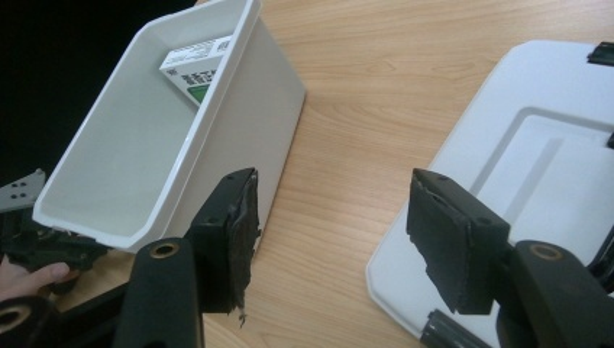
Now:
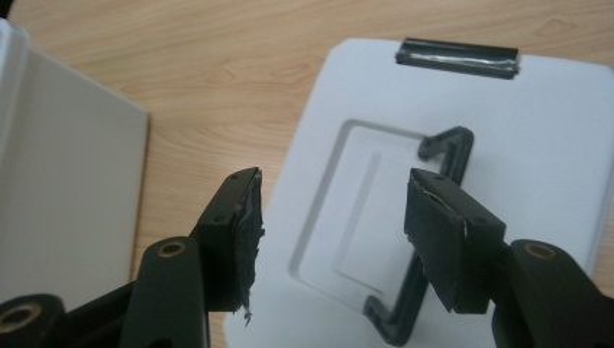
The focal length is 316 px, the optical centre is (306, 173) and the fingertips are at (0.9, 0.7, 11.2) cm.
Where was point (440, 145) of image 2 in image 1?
out of view
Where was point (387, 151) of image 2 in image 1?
[568, 139]
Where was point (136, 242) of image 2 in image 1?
[277, 193]
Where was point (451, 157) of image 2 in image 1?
out of view
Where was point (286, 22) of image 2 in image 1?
[453, 28]
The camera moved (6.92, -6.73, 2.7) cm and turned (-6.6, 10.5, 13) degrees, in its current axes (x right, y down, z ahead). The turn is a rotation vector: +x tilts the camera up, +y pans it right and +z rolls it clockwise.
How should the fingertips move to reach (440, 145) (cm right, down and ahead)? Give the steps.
In image 1: out of view, so can't triangulate
Depth ≈ 16.1 cm
Right of the camera = (x - centre x) × depth / focal length = (440 - 306) × 16.1 / 316 = 6.8 cm
Down from the camera = (y - centre y) × depth / focal length = (145 - 173) × 16.1 / 316 = -1.4 cm
Offset = (right, down, depth) - fingertips = (6.8, -1.4, 16.1) - (0.9, 0.7, 11.2) = (5.9, -2.1, 4.9) cm
Between the fingers? no
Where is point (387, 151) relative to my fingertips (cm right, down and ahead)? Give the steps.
In image 1: (568, 139)
Lens distortion: small
Without the rotation = (568, 139) rotated by (6.6, -10.5, -13) degrees = (472, 61)
Parallax in y = 61 - 151 = -90 px
Pixels from centre = 61 - 173 = -112 px
Depth = (focal length × move down - pixels from centre × move ahead) / parallax = (316 × (-6.73) - (-112) × 2.7) / (-90) = (-2126.68 - (-302.4)) / (-90) = -1824.28 / (-90) = 20.3 cm
Right of the camera = (x - centre x) × depth / focal length = (387 - 306) × 20.3 / 316 = 5.2 cm
Down from the camera = (y - centre y) × depth / focal length = (151 - 173) × 20.3 / 316 = -1.4 cm
Offset = (right, down, depth) - fingertips = (5.2, -1.4, 20.3) - (0.9, 0.7, 11.2) = (4.3, -2.1, 9.1) cm
Between the fingers? no
